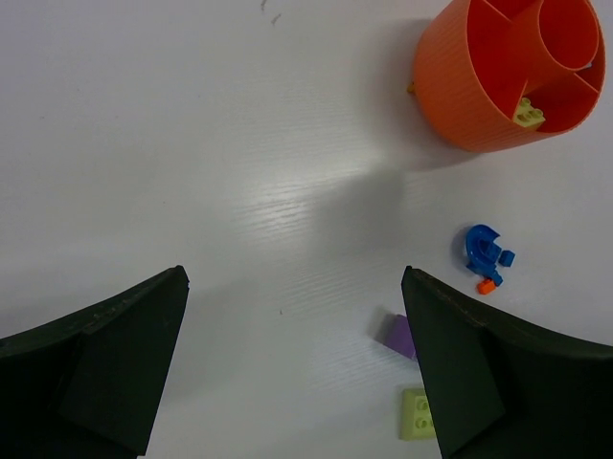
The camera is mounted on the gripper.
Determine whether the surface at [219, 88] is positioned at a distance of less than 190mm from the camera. Nope
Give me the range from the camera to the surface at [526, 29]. 279mm
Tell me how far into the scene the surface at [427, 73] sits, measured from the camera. 329mm
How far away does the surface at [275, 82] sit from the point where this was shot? 331mm
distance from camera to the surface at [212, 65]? 315mm
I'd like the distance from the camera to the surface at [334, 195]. 344mm
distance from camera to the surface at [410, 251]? 366mm
